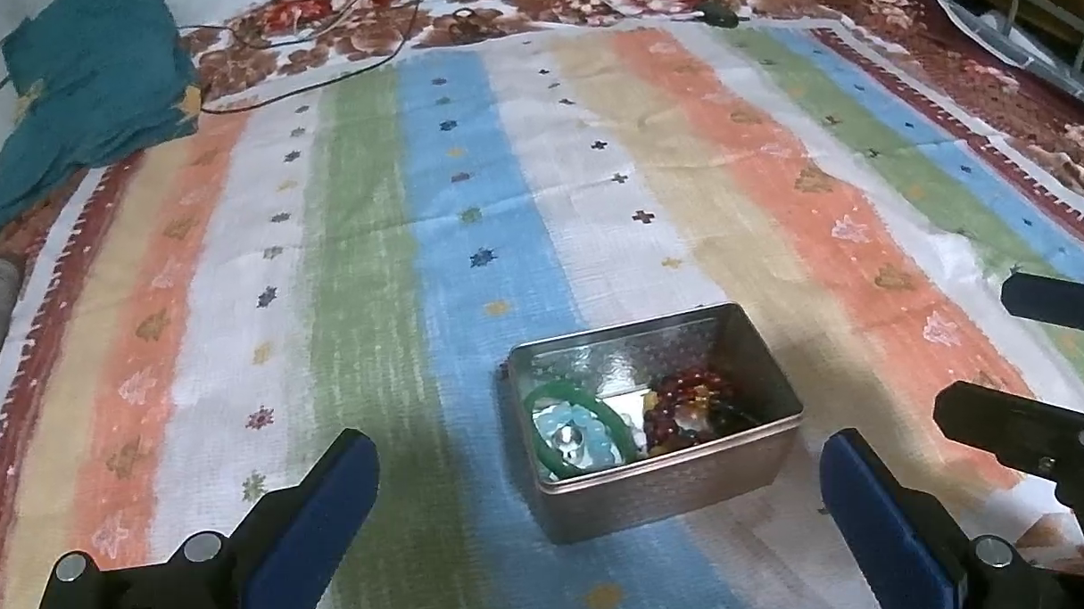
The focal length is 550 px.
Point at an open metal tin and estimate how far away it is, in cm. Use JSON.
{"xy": [661, 490], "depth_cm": 26.2}
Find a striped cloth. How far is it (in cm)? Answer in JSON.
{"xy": [429, 250], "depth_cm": 45.0}
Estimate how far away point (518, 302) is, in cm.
41.0
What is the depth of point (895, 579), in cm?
7.2
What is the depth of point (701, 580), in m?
0.243
